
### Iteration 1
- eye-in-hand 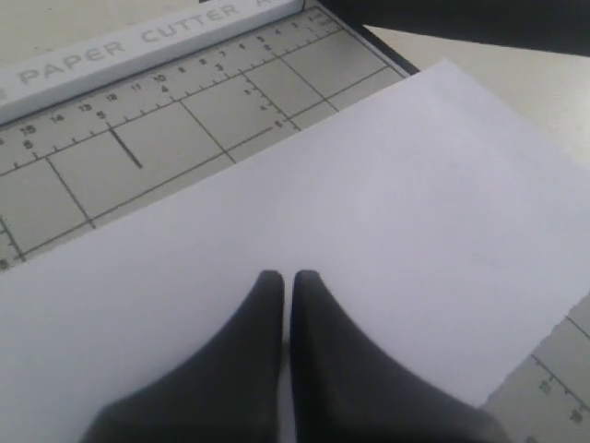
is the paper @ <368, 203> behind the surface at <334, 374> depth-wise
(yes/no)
Yes.
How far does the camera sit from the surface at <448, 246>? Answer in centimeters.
15.0 cm.

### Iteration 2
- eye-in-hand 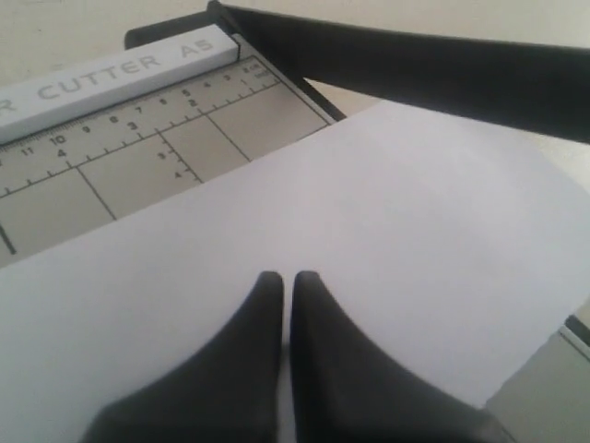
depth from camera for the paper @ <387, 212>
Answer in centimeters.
16.3 cm.
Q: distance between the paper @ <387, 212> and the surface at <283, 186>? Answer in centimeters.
3.9 cm.
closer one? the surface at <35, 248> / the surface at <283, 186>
The surface at <35, 248>.
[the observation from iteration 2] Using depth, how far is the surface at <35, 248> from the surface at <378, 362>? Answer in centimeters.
10.8 cm.
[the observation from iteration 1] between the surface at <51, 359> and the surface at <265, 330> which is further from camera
The surface at <51, 359>.

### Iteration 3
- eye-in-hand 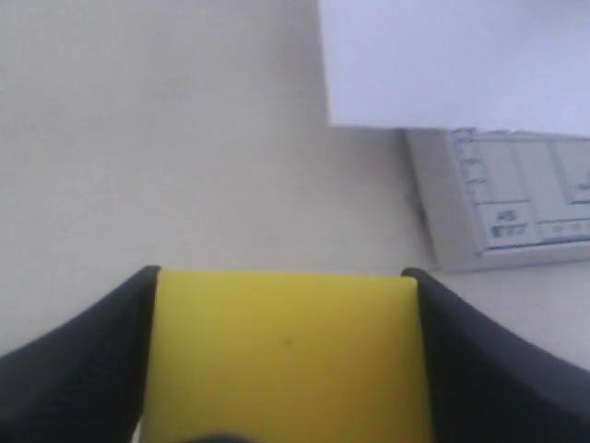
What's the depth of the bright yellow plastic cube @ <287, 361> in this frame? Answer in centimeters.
9.3 cm.
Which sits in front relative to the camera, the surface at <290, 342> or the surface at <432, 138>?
The surface at <290, 342>.

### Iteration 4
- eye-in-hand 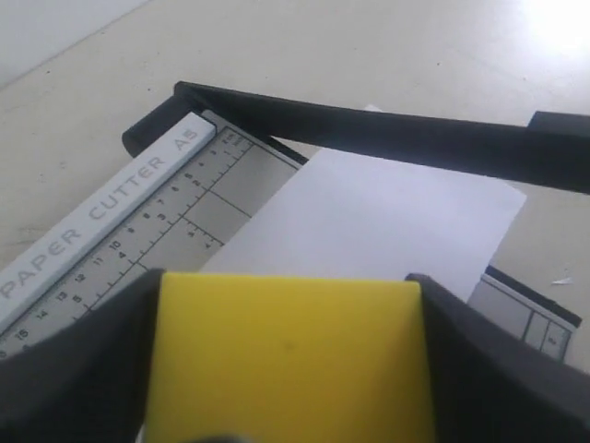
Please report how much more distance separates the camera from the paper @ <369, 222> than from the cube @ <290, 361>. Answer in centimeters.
14.0 cm.
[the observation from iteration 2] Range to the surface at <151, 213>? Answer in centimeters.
14.7 cm.
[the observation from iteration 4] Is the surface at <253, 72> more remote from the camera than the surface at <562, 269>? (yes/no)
Yes.
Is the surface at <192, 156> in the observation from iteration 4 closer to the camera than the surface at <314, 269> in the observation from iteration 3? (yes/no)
No.
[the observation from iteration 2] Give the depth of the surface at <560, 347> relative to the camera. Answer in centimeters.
14.1 cm.
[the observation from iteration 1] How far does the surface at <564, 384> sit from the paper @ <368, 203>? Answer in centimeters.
7.7 cm.
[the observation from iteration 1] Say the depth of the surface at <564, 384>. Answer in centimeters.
12.9 cm.
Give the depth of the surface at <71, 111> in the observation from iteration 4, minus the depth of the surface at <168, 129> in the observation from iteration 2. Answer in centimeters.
13.6 cm.
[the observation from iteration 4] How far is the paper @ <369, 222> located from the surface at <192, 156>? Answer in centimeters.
10.2 cm.
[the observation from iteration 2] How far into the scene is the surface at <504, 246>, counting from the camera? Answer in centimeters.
16.2 cm.
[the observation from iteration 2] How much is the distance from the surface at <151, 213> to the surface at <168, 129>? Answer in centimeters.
4.0 cm.
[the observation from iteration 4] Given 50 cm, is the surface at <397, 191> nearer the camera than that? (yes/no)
Yes.
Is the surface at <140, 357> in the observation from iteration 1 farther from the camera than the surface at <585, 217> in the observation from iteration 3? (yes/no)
No.
